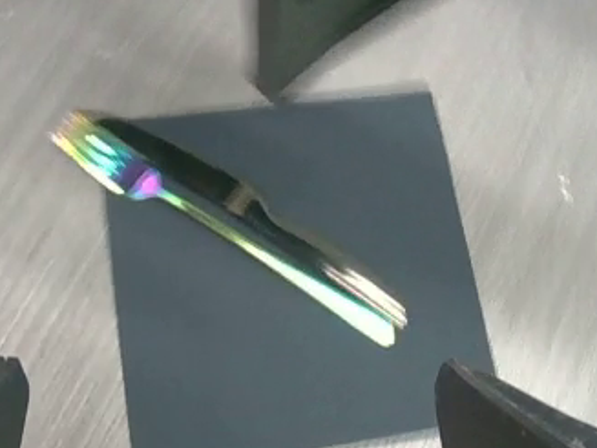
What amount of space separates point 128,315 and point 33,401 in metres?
0.066

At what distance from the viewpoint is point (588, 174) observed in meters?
0.445

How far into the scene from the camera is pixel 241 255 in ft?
1.302

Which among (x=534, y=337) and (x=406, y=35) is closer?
(x=534, y=337)

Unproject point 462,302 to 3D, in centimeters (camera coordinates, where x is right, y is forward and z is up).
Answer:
(9.1, 40.7, -4.5)

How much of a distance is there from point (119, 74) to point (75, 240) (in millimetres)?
104

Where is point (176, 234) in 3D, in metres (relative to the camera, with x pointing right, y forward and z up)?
(-0.068, 0.395, -0.006)

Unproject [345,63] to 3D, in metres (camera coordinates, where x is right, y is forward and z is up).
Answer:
(0.028, 0.444, 0.096)

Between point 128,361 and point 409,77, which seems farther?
point 409,77

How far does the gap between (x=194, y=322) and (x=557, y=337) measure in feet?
0.668

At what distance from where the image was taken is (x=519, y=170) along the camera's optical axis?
439mm

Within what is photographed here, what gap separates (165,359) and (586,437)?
0.297 m

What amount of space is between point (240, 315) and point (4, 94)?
186 mm

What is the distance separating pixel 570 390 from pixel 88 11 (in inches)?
13.89

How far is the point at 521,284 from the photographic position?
41.6 centimetres

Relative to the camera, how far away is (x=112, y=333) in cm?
37.2

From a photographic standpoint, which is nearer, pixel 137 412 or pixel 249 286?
pixel 137 412

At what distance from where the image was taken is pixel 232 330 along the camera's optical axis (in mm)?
383

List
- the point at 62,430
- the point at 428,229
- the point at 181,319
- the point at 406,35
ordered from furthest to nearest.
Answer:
the point at 406,35 > the point at 428,229 > the point at 181,319 > the point at 62,430

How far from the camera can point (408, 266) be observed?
40.9 cm

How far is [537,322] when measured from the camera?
410 millimetres

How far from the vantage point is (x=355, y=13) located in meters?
0.217

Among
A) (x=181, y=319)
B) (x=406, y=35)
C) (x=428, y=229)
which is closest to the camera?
(x=181, y=319)
